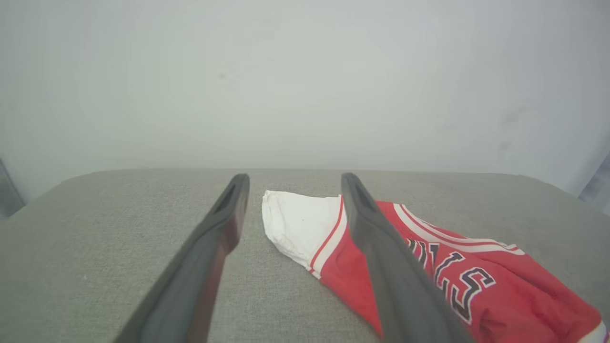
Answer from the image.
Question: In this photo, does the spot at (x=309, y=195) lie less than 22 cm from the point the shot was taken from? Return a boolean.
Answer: False

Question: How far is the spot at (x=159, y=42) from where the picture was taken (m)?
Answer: 0.496

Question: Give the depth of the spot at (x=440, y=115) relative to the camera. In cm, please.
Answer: 64.8

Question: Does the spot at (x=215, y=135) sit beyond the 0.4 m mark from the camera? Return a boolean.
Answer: True

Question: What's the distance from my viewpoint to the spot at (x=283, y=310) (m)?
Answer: 0.220

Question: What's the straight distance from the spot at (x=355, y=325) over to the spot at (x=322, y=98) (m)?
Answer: 0.491

